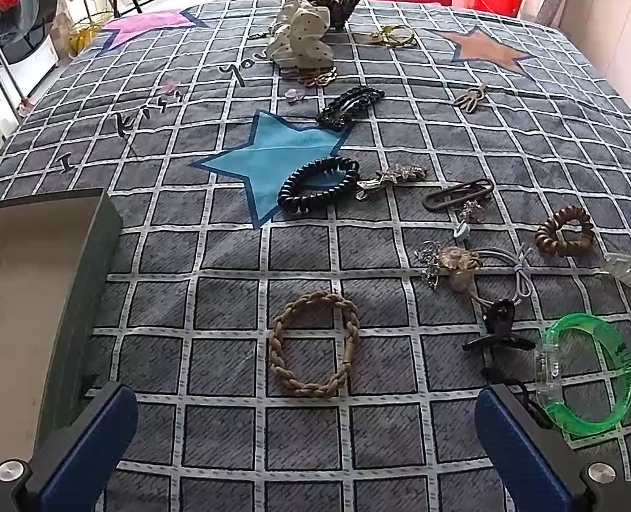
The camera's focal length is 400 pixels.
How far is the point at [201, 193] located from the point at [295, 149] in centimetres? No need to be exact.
8
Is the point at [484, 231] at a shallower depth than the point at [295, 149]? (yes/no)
Yes.
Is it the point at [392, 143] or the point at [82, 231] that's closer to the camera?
point at [82, 231]
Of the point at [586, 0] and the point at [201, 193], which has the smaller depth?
point at [201, 193]
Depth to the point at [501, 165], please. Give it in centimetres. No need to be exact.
30
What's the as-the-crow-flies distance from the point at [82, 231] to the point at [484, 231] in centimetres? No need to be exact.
28
